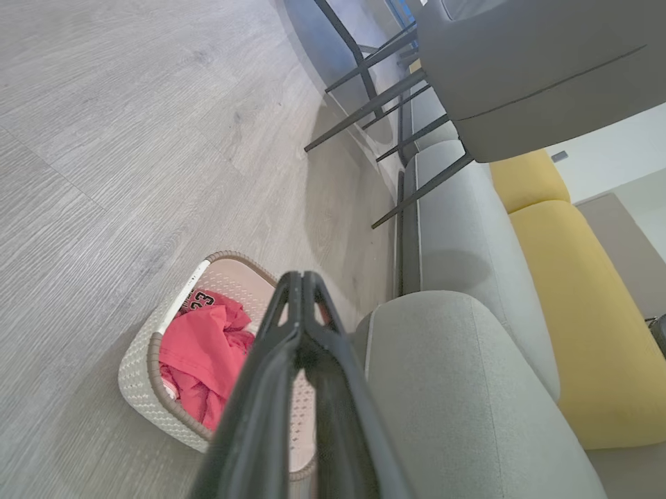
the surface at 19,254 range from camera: 15.2in
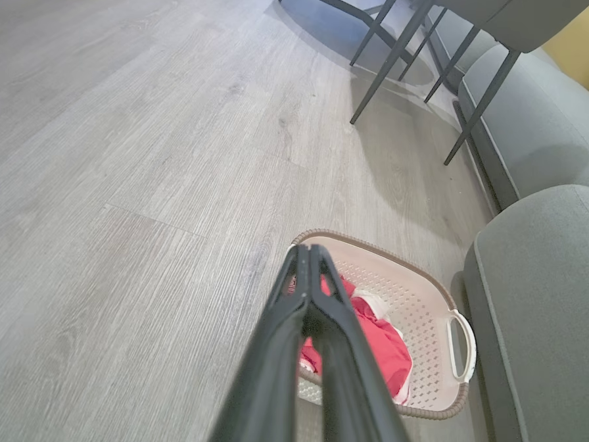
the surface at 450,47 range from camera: 66.3in
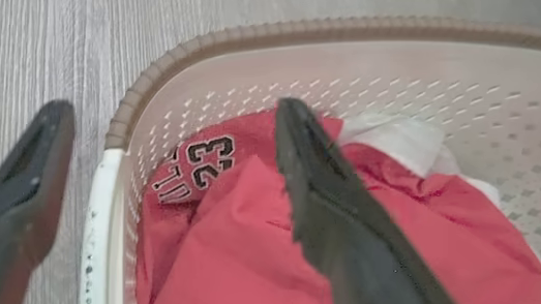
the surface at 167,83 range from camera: 9.3in
